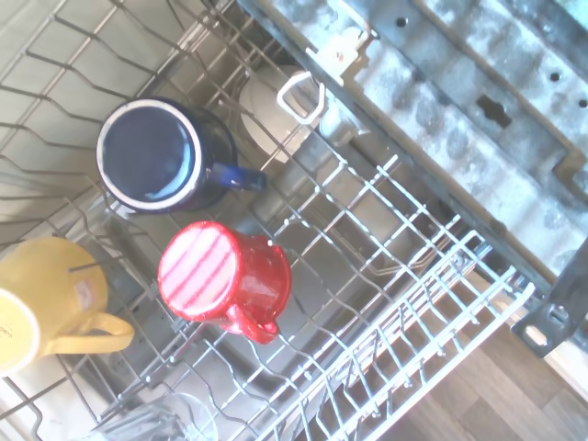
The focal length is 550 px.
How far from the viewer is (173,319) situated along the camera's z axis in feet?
1.804

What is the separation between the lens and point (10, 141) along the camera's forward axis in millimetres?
477

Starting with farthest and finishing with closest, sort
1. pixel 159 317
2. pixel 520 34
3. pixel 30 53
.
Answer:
pixel 159 317 > pixel 30 53 > pixel 520 34

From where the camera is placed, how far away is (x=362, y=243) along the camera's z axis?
1.705 feet

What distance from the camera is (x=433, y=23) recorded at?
0.283 meters

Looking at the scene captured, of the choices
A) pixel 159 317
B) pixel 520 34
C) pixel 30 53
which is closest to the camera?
pixel 520 34

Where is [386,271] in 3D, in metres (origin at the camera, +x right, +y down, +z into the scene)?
(0.079, 0.045, 0.512)

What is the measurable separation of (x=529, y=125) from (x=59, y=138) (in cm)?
42.5

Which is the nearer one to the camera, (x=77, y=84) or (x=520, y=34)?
(x=520, y=34)

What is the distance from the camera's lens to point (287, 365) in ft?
1.787

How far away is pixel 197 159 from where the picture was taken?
0.430 m

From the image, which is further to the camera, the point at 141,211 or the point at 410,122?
the point at 141,211

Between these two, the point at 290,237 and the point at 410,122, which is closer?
the point at 410,122

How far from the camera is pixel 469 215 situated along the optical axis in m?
0.293

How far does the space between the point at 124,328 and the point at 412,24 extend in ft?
1.322

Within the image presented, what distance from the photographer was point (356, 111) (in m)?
0.300

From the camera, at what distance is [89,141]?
567 millimetres

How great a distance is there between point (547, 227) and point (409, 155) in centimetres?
7.9

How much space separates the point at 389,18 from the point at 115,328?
401mm

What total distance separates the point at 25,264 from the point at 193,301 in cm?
17.8

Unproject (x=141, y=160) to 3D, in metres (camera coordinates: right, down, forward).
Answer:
(-0.128, -0.050, 0.440)

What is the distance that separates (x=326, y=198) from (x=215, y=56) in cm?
18.4

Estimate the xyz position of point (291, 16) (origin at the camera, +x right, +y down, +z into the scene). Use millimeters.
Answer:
(-6, -114, 304)
